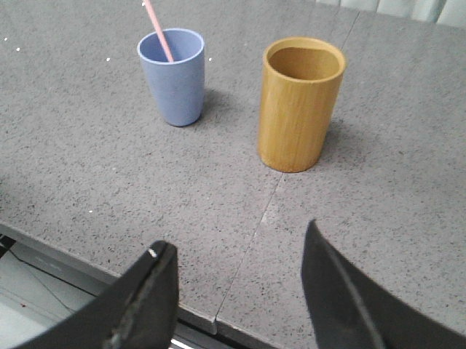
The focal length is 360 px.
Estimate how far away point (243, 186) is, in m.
0.42
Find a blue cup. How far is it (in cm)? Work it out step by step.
Pixel: (175, 83)
Edges: (171, 28), (171, 123)
Size in the image = 123 − 28 = 95 px
Actual size ≈ 11.9 cm
Depth = focal length × actual size ÷ size in the image = 360 × 11.9 ÷ 95 = 45.1 cm
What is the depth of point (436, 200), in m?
0.40
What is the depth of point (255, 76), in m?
0.56
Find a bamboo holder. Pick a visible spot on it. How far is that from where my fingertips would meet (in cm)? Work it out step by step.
Where the fingertips would meet: pixel (239, 264), depth ≈ 11.7 cm
Bamboo holder: pixel (303, 67), depth ≈ 40.0 cm
Forward = object depth − fingertip depth = 40.0 − 11.7 = 28.3 cm
Right of the fingertips ≈ 7.8 cm
Down from the fingertips ≈ -14.2 cm
Straight-line distance = √(forward² + right² + down²) = √(28.3² + 7.8² + (-14.2)²) = 32.6 cm
